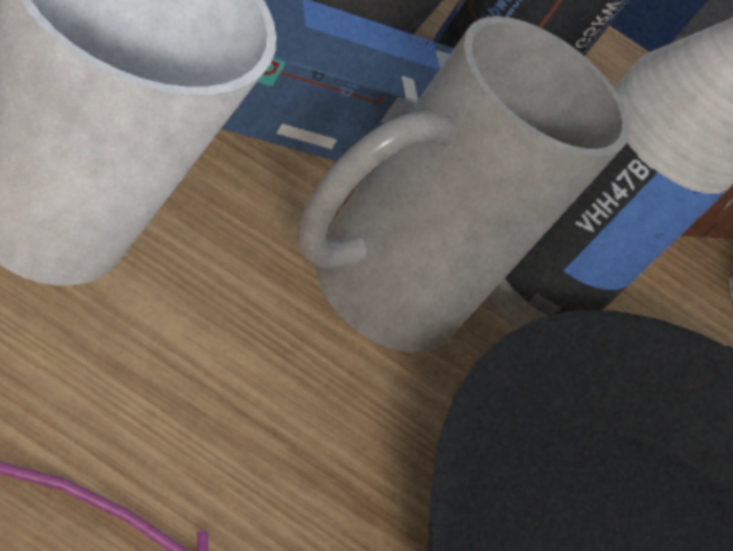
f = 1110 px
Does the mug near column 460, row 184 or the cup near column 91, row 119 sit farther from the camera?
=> The mug.
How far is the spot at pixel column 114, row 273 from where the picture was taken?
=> 0.383 m.
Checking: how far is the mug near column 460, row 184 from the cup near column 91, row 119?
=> 0.127 m or so.
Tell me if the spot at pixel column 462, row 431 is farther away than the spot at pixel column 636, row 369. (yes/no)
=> no
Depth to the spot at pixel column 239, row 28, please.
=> That's 0.344 m.
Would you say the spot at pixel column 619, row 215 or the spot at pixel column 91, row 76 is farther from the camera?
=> It would be the spot at pixel column 619, row 215.
